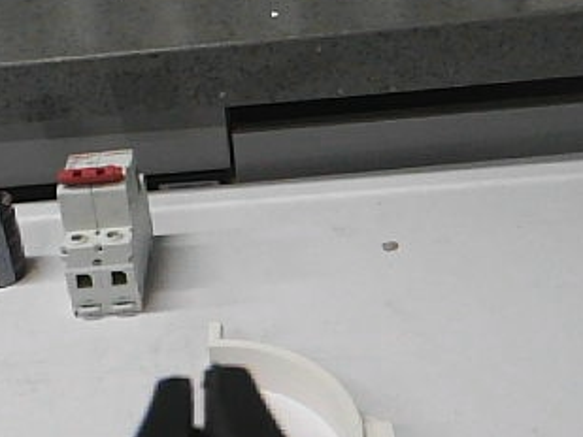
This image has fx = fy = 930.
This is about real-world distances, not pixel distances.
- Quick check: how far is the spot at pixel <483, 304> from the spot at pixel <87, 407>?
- 19.3 cm.
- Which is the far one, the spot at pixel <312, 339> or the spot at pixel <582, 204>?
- The spot at pixel <582, 204>.
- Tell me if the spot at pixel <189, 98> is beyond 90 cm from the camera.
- No.
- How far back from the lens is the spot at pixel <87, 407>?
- 40.6 cm.
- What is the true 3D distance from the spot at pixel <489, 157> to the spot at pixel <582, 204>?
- 7.6 cm.
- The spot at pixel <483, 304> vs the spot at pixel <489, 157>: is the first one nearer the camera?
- Yes.
